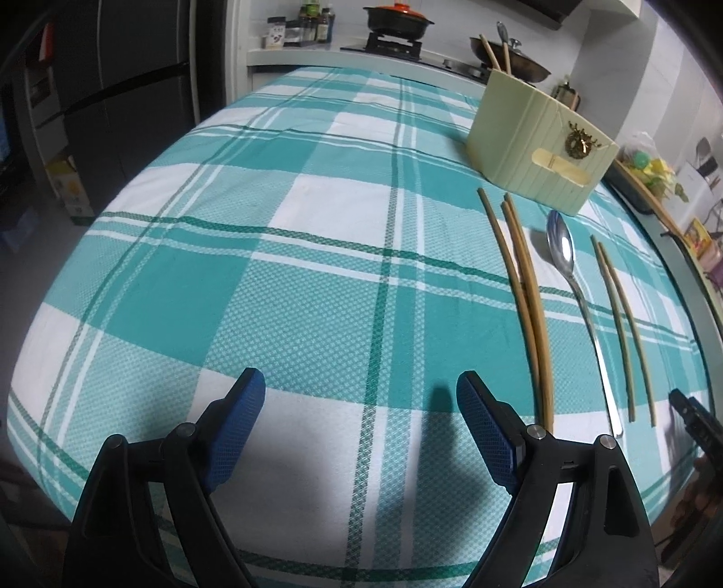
Quick one: the teal plaid tablecloth located at (316, 271) nearer the lens than the spot at (310, 156)?
yes

Using depth, how far is the spot at (519, 105) from the cream holder box located at (533, 149)? Report lengths in inches.
2.0 inches

Camera distance of the steel spoon located at (563, 249)? Report lengths in inches.
7.5 inches

Give the 3D distance separating the teal plaid tablecloth located at (316, 271) and the steel spoon located at (563, 249). Report lengths in inches.
8.0 inches

Which is nearer in depth, the cream holder box located at (533, 149) or the spot at (400, 254)?
the spot at (400, 254)

Distance from camera: which is greater, the spot at (346, 103) or the spot at (519, 105)?
the spot at (346, 103)

